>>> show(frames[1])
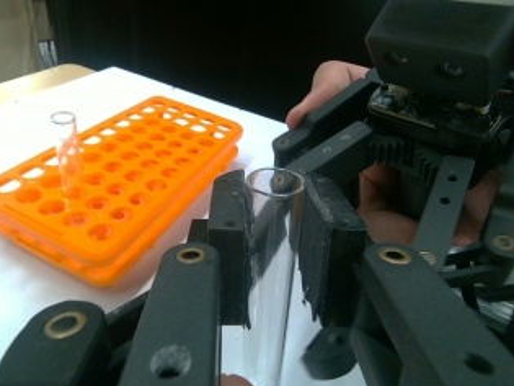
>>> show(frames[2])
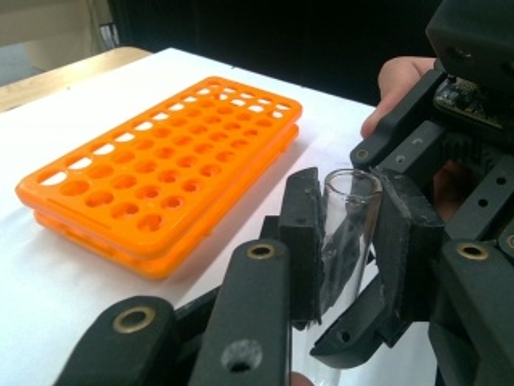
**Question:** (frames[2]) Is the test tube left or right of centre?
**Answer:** right

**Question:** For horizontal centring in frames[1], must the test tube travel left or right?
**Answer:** right

